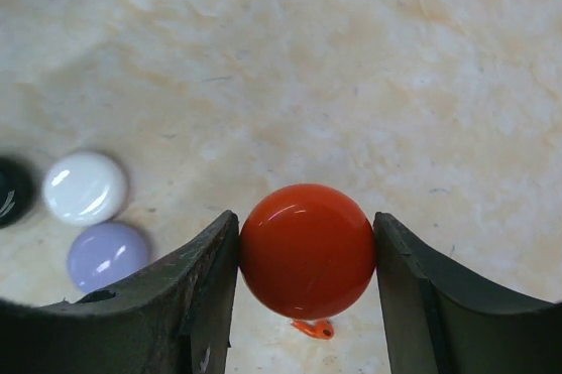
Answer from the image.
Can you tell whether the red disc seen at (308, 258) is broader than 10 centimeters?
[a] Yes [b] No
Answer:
b
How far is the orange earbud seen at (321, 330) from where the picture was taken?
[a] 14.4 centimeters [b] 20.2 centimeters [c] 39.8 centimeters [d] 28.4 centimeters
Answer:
d
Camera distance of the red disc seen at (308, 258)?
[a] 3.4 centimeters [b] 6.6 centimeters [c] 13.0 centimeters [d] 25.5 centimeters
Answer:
c
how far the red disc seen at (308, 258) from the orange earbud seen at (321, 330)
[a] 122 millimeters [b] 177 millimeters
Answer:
b
